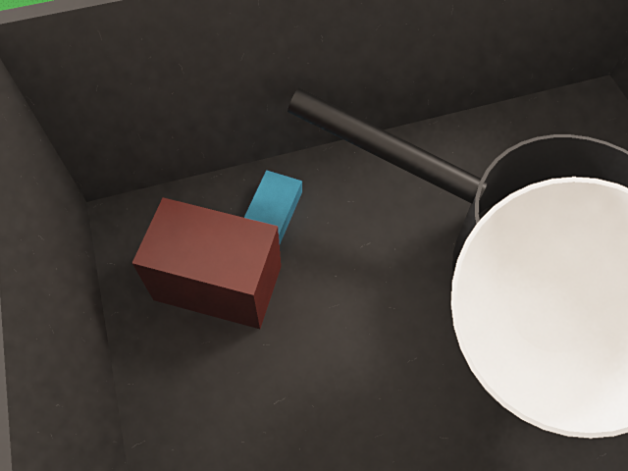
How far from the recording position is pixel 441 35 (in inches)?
21.17

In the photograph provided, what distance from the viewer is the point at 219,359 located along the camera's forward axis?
0.52 metres

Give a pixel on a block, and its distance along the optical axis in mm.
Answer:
(275, 201), 568 mm

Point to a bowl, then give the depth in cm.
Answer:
[583, 307], 43.2 cm

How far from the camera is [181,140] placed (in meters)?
0.55

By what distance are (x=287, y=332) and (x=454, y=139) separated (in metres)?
0.27

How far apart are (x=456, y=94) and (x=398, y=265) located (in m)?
0.19

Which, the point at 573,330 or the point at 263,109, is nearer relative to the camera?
the point at 573,330

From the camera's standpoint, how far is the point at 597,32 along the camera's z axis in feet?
1.98

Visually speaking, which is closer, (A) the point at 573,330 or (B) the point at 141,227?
(A) the point at 573,330

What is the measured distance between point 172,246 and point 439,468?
27.2cm

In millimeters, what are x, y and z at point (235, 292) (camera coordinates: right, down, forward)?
(-61, 44, 469)

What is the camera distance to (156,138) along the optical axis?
54.1 cm

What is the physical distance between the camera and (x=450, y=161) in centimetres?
61.6

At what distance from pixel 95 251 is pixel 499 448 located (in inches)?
15.38

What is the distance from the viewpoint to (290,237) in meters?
0.57

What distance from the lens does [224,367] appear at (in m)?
0.51

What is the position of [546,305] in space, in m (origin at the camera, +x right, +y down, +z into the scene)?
(0.165, 0.050, 0.433)
